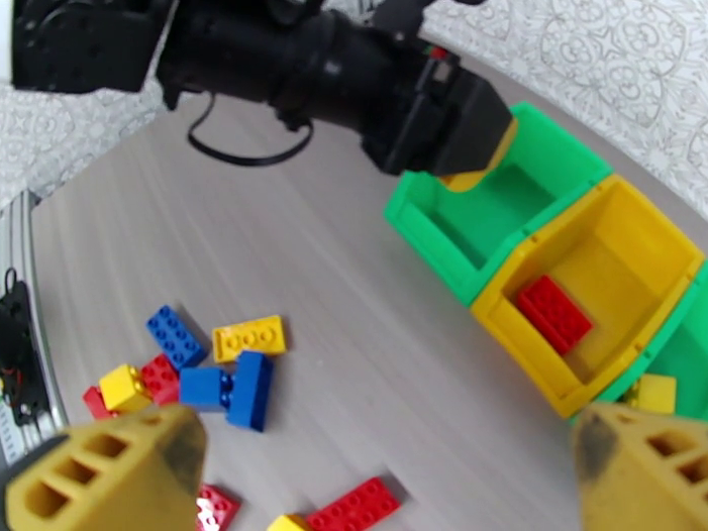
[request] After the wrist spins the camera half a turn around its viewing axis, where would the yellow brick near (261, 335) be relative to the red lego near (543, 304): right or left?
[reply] Right.
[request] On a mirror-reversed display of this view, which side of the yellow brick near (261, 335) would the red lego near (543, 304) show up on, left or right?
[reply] Left.
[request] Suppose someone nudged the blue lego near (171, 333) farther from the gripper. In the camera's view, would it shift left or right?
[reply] Left.
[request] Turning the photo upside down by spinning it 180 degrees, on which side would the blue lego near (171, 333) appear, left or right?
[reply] Right.
